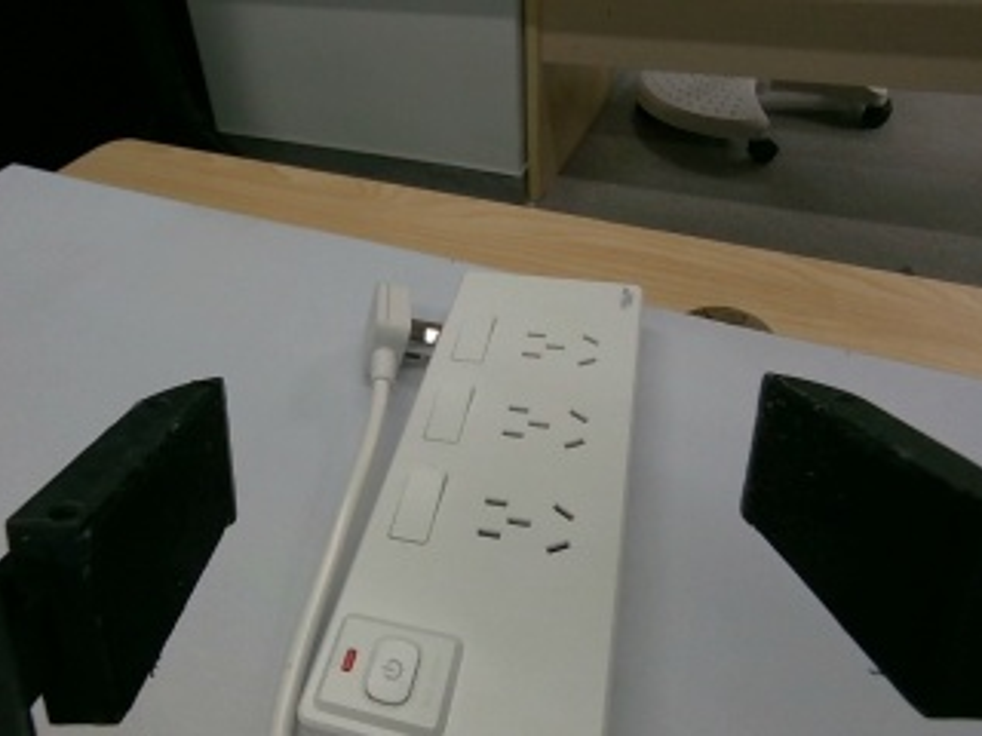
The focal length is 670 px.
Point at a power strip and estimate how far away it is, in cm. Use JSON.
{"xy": [467, 642], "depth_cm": 19.8}
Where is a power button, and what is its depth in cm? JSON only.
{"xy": [394, 663], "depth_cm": 19.4}
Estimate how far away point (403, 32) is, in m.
1.400
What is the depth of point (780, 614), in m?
0.218
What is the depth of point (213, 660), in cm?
22.7
